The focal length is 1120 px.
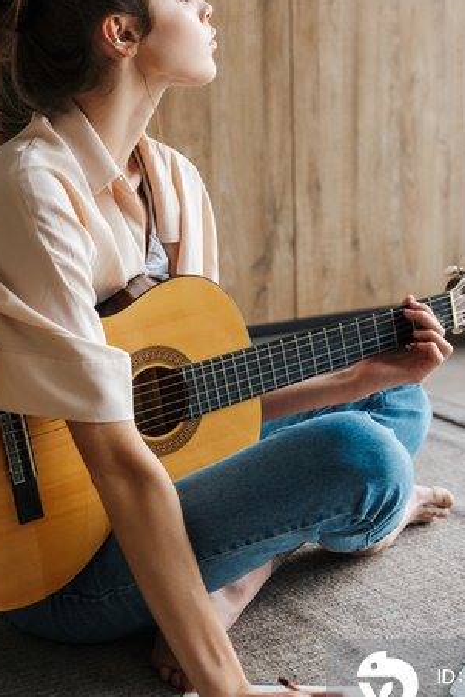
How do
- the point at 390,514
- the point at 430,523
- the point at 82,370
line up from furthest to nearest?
the point at 430,523, the point at 390,514, the point at 82,370

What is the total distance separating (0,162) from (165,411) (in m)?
0.38

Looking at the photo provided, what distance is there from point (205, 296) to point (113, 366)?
0.31 m

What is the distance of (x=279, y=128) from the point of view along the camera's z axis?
2.69m

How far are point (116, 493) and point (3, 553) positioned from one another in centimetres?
20

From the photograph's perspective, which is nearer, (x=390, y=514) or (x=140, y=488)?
(x=140, y=488)

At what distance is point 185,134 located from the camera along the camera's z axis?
8.51ft

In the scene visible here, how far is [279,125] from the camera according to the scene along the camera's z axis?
2688mm

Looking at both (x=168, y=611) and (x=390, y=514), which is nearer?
(x=168, y=611)

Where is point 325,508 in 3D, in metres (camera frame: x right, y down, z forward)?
(0.11, 0.20, 1.39)

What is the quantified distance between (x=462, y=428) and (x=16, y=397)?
143cm

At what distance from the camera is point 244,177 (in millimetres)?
2679

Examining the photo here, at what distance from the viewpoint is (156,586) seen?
121cm

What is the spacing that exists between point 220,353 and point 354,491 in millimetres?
256

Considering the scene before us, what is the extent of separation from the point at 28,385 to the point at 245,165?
1548mm

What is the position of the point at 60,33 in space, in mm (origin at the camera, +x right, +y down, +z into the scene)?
(-209, -383, 1351)

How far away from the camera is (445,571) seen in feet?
5.77

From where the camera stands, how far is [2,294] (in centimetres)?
123

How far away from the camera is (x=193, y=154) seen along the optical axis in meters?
2.61

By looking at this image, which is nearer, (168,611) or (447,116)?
(168,611)

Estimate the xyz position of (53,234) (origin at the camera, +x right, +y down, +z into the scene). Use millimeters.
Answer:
(-196, -125, 1231)

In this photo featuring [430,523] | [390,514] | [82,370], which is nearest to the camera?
[82,370]

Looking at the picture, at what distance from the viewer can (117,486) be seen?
3.96 ft
